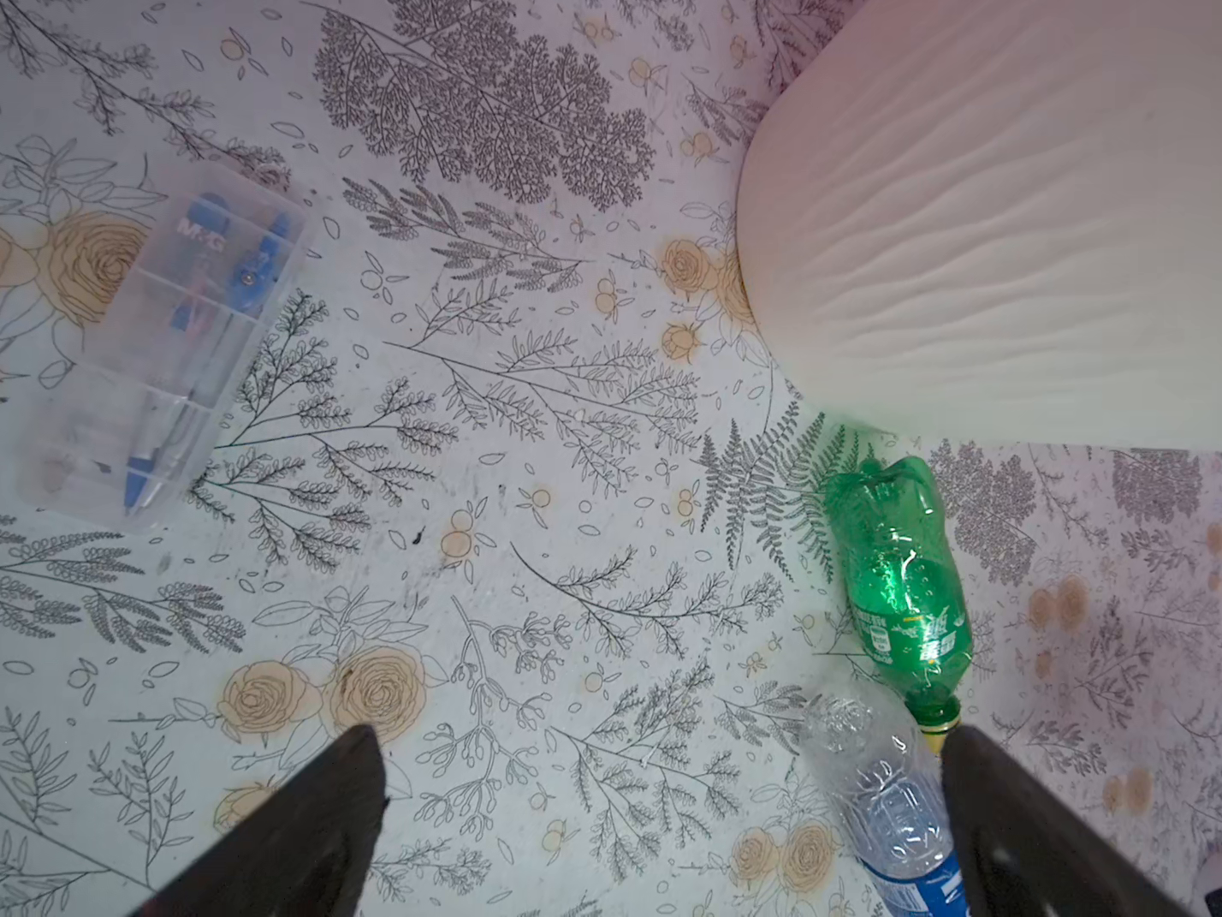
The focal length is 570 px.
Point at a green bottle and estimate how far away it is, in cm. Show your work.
Location: (882, 504)
Opposite edges: (852, 615), (961, 590)
Size in the image = √((961 − 852)² + (615 − 590)²) = 112 px
Actual size ≈ 5.9 cm
Depth = focal length × actual size / size in the image = 570 × 5.9 / 112 = 30.0 cm
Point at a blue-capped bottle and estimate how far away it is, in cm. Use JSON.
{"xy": [871, 758], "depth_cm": 30.2}
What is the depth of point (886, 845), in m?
0.299
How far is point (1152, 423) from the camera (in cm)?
20.0
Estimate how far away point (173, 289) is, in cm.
20.3
